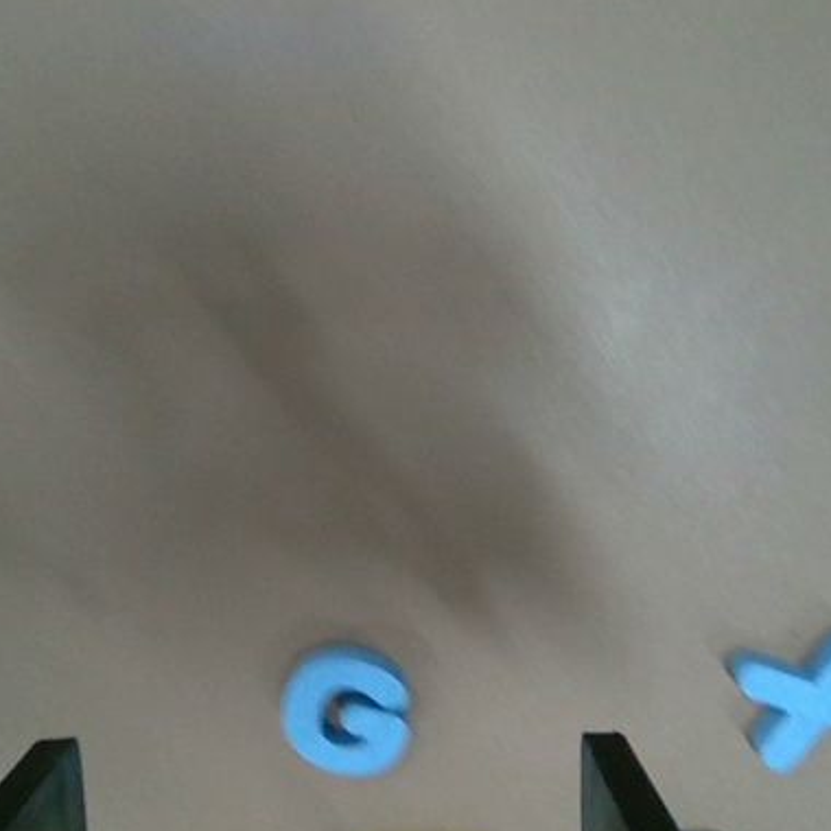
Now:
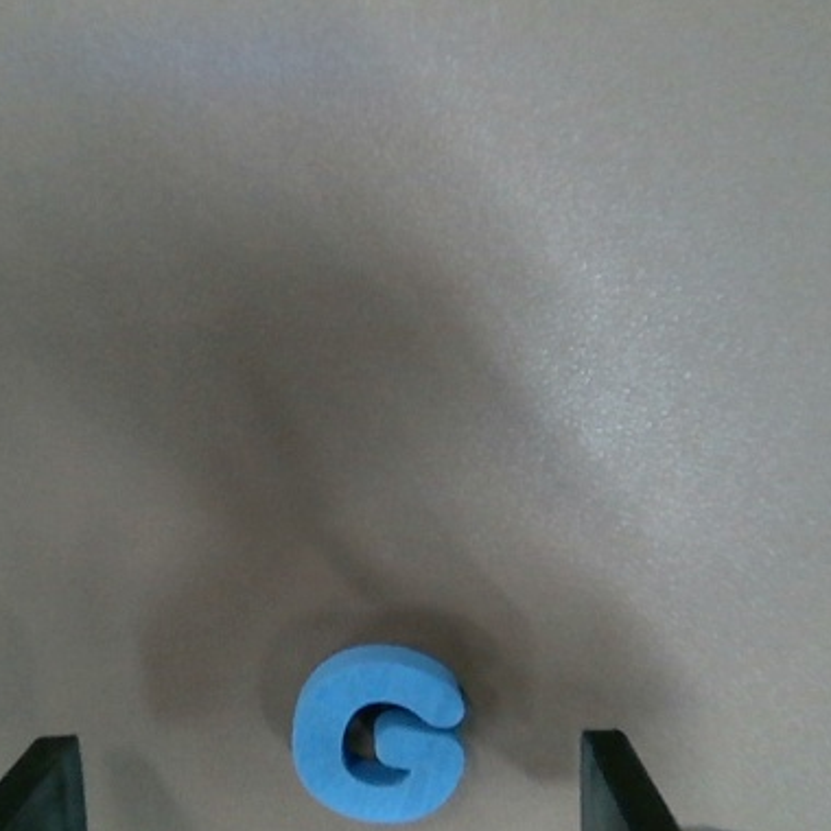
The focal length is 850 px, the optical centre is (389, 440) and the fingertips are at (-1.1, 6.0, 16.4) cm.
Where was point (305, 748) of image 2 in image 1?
[289, 716]
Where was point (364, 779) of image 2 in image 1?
[335, 742]
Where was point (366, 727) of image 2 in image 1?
[337, 705]
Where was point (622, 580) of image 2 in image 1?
[535, 598]
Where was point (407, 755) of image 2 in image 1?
[367, 728]
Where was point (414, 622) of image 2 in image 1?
[374, 629]
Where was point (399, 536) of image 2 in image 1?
[364, 569]
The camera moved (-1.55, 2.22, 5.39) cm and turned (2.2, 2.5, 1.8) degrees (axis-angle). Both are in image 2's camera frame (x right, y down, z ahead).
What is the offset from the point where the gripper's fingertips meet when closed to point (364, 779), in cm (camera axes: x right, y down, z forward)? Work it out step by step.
Match in image 1: (335, 742)
Lens distortion: small
Without the rotation = (335, 742) rotated by (-2.2, -2.5, -1.8) degrees = (307, 783)
Disparity in x = 307 - 364 = -57 px
Pixels from centre = 307 - 389 = -82 px
Depth = (focal length · move right - pixels from centre · move ahead) / disparity = (850 · (-1.55) - (-82) · 5.39) / (-57) = (-1317.5 - (-441.98)) / (-57) = -875.52 / (-57) = 15.4 cm
Right of the camera = (x - centre x) · depth / focal length = (364 - 389) · 15.4 / 850 = -0.5 cm
Down from the camera = (y - centre y) · depth / focal length = (779 - 440) · 15.4 / 850 = 6.1 cm
Offset = (right, down, depth) - fingertips = (-0.5, 6.1, 15.4) - (-1.1, 6.0, 16.4) = (0.6, 0.1, -1.0) cm
Is that point where the fingertips would close? yes
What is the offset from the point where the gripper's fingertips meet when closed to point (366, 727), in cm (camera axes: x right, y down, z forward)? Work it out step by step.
Match in image 1: (337, 705)
Lens distortion: small
Without the rotation = (337, 705) rotated by (-2.2, -2.5, -1.8) degrees = (308, 744)
Disparity in x = 308 - 366 = -58 px
Pixels from centre = 308 - 389 = -81 px
Depth = (focal length · move right - pixels from centre · move ahead) / disparity = (850 · (-1.55) - (-81) · 5.39) / (-58) = (-1317.5 - (-436.59)) / (-58) = -880.91 / (-58) = 15.2 cm
Right of the camera = (x - centre x) · depth / focal length = (366 - 389) · 15.2 / 850 = -0.4 cm
Down from the camera = (y - centre y) · depth / focal length = (727 - 440) · 15.2 / 850 = 5.1 cm
Offset = (right, down, depth) - fingertips = (-0.4, 5.1, 15.2) - (-1.1, 6.0, 16.4) = (0.7, -0.9, -1.2) cm
Is that point where the fingertips would close? yes
